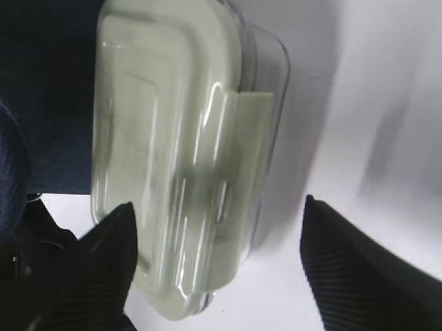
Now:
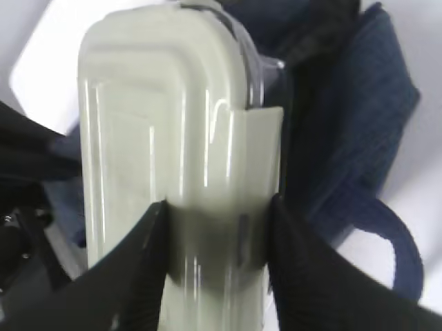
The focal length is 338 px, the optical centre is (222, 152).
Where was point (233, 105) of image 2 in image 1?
moved
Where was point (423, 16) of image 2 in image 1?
out of view
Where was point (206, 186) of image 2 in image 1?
moved
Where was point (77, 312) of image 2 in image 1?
on the gripper
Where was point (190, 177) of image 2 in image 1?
moved
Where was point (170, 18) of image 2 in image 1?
out of view
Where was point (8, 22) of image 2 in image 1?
out of view
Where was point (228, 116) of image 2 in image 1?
moved
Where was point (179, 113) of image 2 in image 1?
moved
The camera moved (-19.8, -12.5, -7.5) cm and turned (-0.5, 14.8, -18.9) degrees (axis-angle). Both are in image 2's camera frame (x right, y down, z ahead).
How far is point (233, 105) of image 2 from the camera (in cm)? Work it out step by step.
In image 1: it moved, so can't triangulate
Depth: about 10.2 cm
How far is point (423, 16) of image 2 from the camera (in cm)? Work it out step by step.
In image 1: out of view, so can't triangulate
Depth: about 29.4 cm
